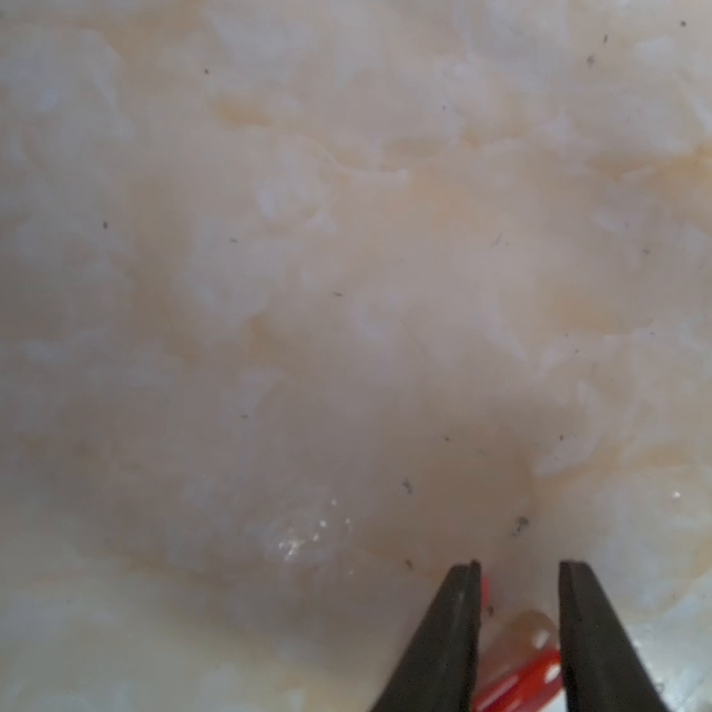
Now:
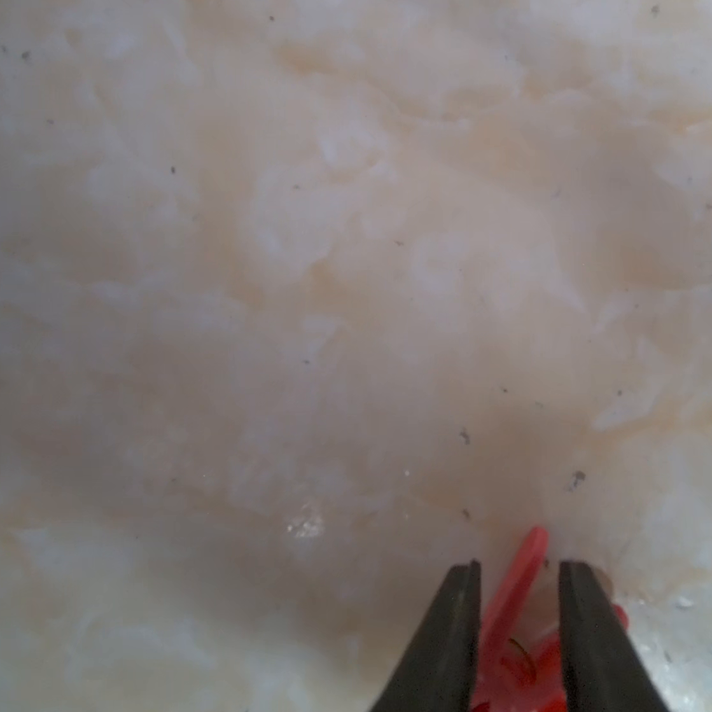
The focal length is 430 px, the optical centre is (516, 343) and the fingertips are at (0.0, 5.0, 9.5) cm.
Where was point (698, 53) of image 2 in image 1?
[634, 101]
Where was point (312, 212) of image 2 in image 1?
[249, 266]
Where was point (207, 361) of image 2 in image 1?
[142, 418]
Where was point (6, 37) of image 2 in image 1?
out of view
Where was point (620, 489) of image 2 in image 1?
[563, 533]
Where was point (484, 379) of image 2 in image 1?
[426, 428]
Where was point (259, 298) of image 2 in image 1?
[195, 353]
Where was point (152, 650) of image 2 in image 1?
out of view
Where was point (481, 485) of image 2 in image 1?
[423, 534]
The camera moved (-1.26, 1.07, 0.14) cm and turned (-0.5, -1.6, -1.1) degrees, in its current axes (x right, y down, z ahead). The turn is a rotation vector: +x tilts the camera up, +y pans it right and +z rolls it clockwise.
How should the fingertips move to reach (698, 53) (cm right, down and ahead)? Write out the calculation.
Same point in image 1: (634, 101)
Lens distortion: small
With the camera's turn undone = (634, 101) rotated by (0.5, 1.6, 1.1) degrees = (652, 96)
Shift in x = 652 − 698 = -46 px
Pixels from centre = 652 − 516 = 136 px
Depth = (focal length × move right − pixels from centre × move ahead) / shift = (430 × (-1.26) − 136 × 0.14) / (-46) = (-541.8 − 19.04) / (-46) = -560.84 / (-46) = 12.2 cm
Right of the camera ≈ 5.2 cm
Down from the camera ≈ -7.7 cm
Offset = (right, down, depth) − fingertips = (5.2, -7.7, 12.2) − (0.0, 5.0, 9.5) = (5.2, -12.7, 2.7) cm
Between the fingers? no
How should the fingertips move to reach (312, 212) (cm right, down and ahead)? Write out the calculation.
Same point in image 1: (249, 266)
Lens distortion: small, but non-square pixels can throw off triangulation
Depth by eye ≈ 11.2 cm
Right of the camera ≈ -5.3 cm
Down from the camera ≈ -3.2 cm
Offset = (right, down, depth) − fingertips = (-5.3, -3.2, 11.2) − (0.0, 5.0, 9.5) = (-5.3, -8.2, 1.7) cm
Between the fingers? no
